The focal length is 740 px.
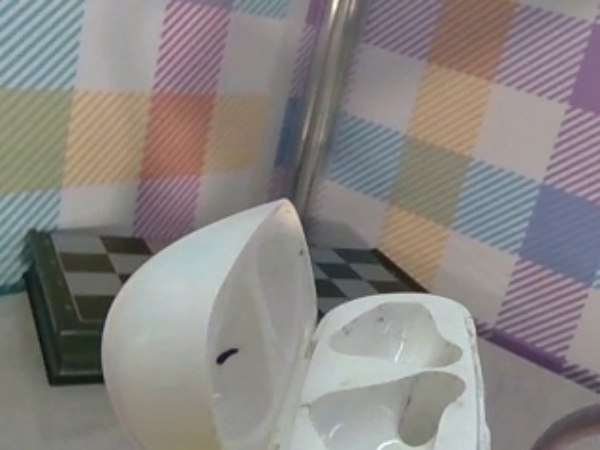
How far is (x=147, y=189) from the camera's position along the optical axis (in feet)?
2.508

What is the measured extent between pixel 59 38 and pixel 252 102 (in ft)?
0.874

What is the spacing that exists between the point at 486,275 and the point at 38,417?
1.692ft

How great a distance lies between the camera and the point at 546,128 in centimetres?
77.5

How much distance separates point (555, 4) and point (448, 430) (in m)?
0.773

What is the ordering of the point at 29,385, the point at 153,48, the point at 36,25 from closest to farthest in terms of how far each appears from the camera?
1. the point at 29,385
2. the point at 36,25
3. the point at 153,48

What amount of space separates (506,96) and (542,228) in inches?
5.94

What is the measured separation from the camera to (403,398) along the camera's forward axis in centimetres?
7.6

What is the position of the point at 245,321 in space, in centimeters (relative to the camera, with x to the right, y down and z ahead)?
(-0.5, 0.9, 7.4)

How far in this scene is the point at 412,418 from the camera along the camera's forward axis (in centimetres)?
7.6

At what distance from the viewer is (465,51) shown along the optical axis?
819mm

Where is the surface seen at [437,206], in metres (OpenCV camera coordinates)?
(0.163, -0.022, 0.862)

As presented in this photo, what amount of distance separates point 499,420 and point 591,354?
21.9 centimetres

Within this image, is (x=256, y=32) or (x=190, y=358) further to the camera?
(x=256, y=32)

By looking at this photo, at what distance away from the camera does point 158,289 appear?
0.227ft

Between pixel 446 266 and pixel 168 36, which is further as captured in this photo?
pixel 446 266

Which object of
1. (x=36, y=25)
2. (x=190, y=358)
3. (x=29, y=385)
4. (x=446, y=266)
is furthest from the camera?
(x=446, y=266)

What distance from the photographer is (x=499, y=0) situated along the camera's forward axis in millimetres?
789

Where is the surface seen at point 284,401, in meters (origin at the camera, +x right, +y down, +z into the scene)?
(-0.001, 0.018, 0.077)

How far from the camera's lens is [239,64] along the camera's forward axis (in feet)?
2.656

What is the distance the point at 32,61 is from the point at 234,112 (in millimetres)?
256

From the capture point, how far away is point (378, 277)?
2.439 ft

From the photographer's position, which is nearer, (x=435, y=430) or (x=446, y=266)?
(x=435, y=430)
